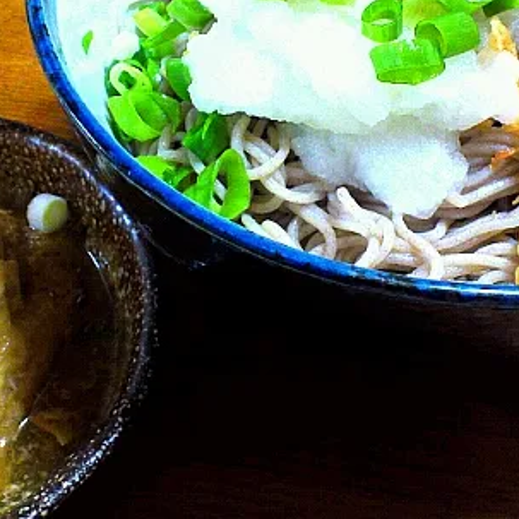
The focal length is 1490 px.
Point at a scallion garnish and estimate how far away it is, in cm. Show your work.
Pixel: (406, 62)
Edges: (370, 59), (444, 62)
Apparent size = √((444 - 370)² + (62 - 59)²) = 74 px
Real size ≈ 1.7 cm
Distance from the camera = focal length × real size / apparent size = 1490 × 1.7 / 74 = 34.2 cm
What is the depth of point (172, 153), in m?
0.38
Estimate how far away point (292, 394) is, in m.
0.37
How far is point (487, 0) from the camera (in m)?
0.36
